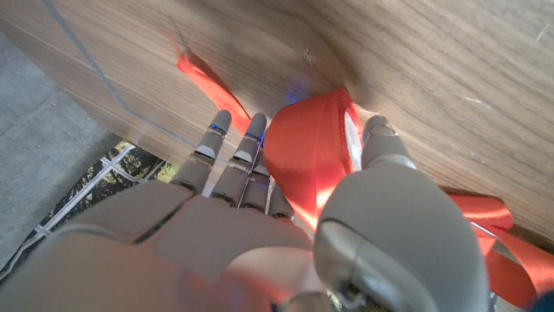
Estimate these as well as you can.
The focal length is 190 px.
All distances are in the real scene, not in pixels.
Point 125,180 and point 61,117 are 19.9 cm apart.
Point 218,100 and point 386,72 are 17.0 cm apart.
Point 437,104 and point 469,137 are 3.7 cm apart.
Seen from the camera, point 137,56 lies at a depth of 22.6 cm.
The distance from the camera to point 125,180 comes out to 56.7 cm.
From the lens, point 437,104 is about 12.9 cm away.
Along the camera's viewing axis, point 61,117 is 48.4 cm out.
Point 218,100 lies at roughly 22.2 cm from the camera.
